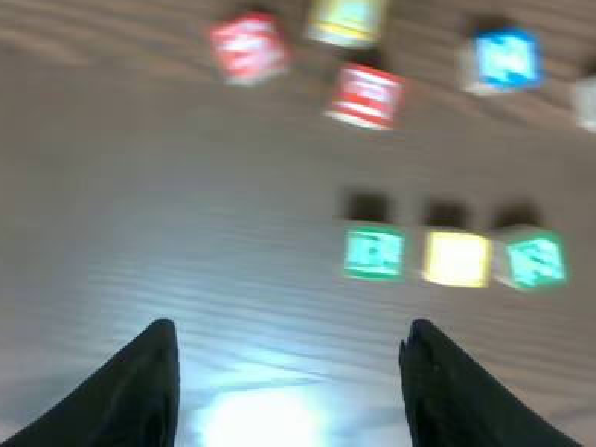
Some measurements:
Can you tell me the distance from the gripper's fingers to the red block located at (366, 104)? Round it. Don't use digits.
Eight inches
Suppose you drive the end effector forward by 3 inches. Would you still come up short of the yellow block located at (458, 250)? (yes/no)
Yes
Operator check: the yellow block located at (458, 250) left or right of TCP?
Right
